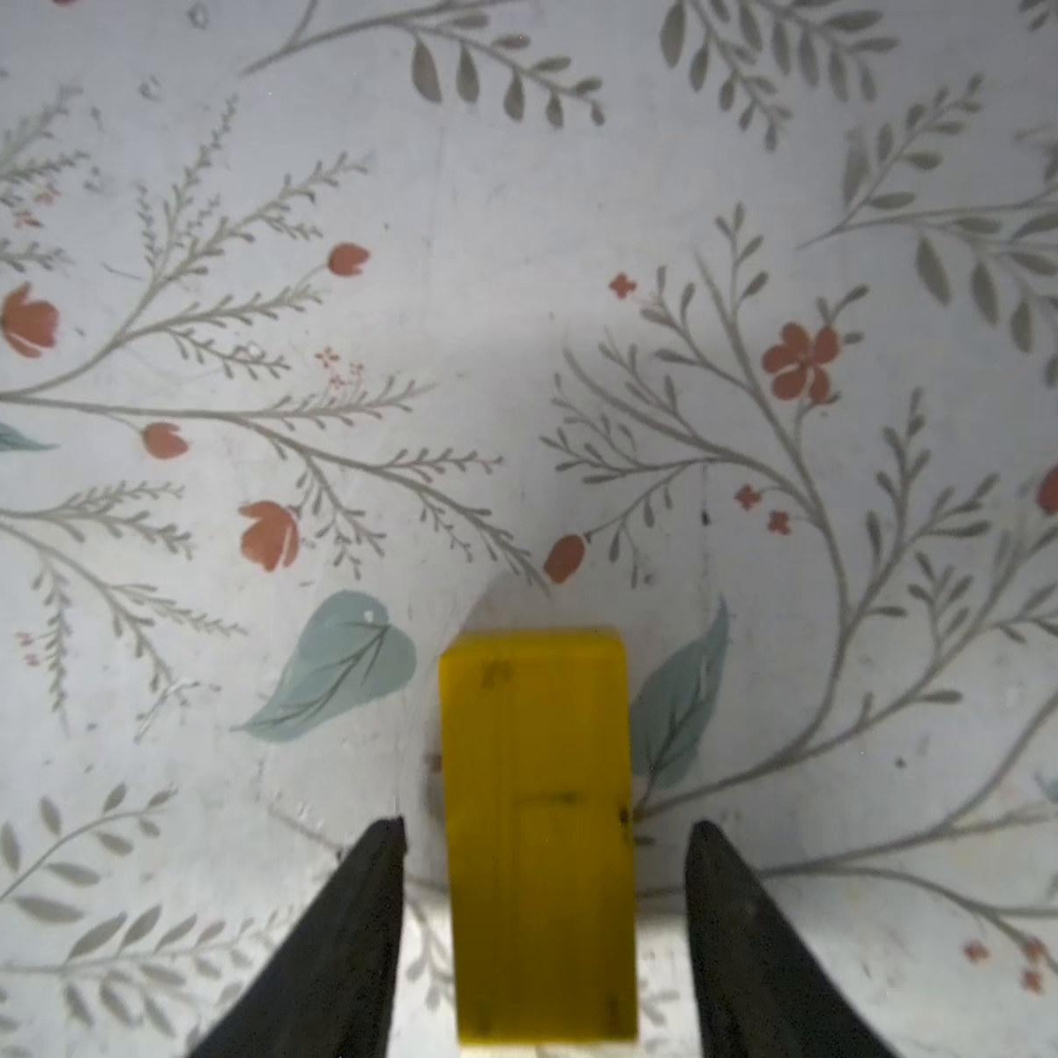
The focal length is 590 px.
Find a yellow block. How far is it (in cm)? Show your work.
Location: (532, 689)
Edges: (448, 841), (632, 833)
Size in pixels = √((632 - 448)² + (841 - 833)²) = 184 px
Physical size ≈ 2.9 cm
Depth = focal length · physical size / size in pixels = 590 · 2.9 / 184 = 9.3 cm
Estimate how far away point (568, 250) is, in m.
0.10
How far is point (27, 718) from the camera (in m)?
0.11
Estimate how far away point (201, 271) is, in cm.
10.5
